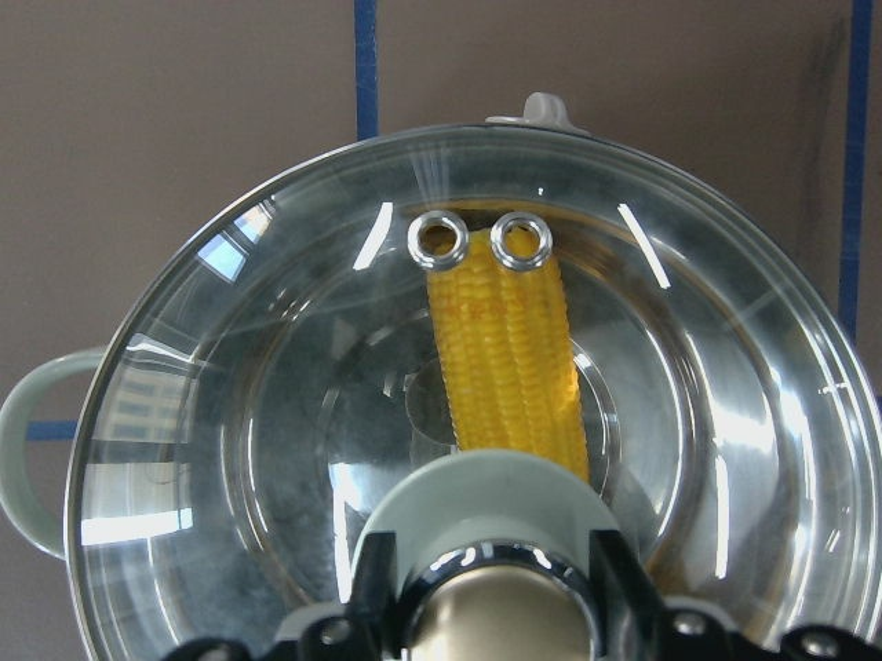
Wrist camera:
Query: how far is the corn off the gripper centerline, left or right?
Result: 0.7 centimeters right
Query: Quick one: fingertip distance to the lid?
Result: Approximately 12.2 centimeters
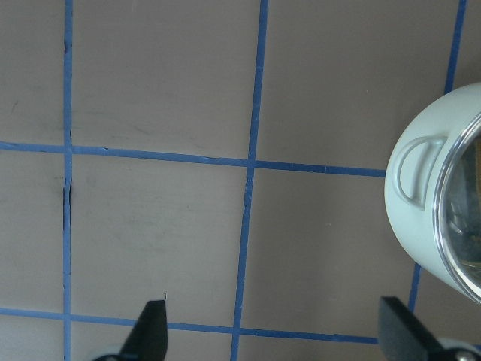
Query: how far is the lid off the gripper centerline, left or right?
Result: 24.9 centimeters right
